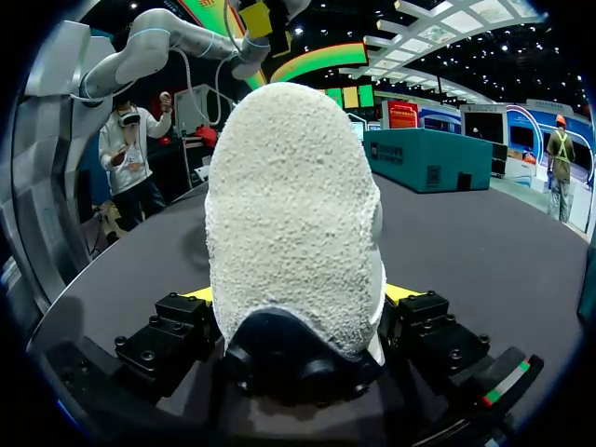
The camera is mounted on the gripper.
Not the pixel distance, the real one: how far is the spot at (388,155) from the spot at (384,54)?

I'd say 750.2 cm.

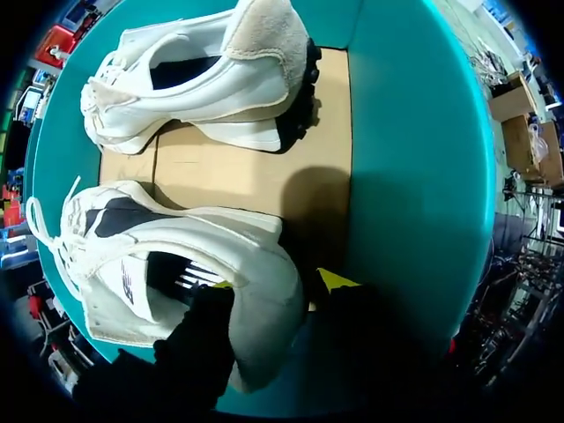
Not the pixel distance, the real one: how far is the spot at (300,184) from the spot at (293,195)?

I'd say 1.1 cm.

